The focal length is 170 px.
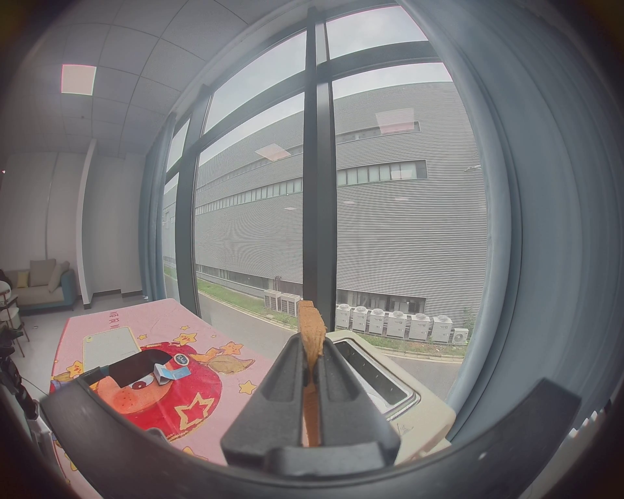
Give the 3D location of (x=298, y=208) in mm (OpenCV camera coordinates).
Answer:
(-65, -203, 810)

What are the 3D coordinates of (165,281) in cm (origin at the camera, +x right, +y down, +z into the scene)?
(-195.0, 42.1, 180.7)

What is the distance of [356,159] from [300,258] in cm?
51.3

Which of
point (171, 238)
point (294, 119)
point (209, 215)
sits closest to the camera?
point (294, 119)

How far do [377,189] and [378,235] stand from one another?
170 mm

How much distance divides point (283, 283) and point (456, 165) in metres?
0.928

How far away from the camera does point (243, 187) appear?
101.4cm

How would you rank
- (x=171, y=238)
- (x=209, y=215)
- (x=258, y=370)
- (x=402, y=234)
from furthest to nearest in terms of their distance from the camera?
(x=171, y=238) > (x=209, y=215) > (x=402, y=234) > (x=258, y=370)

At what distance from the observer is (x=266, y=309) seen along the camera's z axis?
972 millimetres

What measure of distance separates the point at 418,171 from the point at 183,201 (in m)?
1.813

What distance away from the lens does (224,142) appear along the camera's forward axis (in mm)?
1137

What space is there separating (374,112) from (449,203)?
482 mm

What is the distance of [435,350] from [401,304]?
24.0 cm

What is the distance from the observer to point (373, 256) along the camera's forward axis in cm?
61.4

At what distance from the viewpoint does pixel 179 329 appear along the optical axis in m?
0.467

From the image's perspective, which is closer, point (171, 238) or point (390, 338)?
point (390, 338)

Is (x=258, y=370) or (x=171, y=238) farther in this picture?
(x=171, y=238)

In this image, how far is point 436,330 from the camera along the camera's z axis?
49.6 centimetres

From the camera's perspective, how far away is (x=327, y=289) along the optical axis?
64.9 centimetres

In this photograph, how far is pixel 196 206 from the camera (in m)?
1.396

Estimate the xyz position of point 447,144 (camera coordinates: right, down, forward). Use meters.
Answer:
(0.487, -0.377, 0.435)

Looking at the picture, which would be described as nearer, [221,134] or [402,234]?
[402,234]

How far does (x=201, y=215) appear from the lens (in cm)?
133.2
